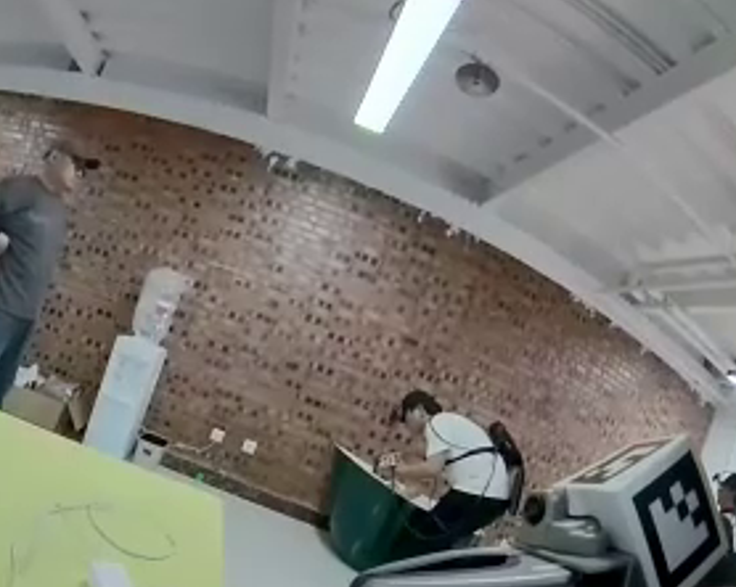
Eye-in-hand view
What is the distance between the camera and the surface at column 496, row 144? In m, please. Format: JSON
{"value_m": 3.024}

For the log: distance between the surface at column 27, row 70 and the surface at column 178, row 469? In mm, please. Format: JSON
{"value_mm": 3552}

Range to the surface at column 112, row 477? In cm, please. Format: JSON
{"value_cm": 57.0}

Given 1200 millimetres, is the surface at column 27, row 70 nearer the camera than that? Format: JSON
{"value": false}

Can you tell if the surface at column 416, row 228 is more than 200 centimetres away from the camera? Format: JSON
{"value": true}

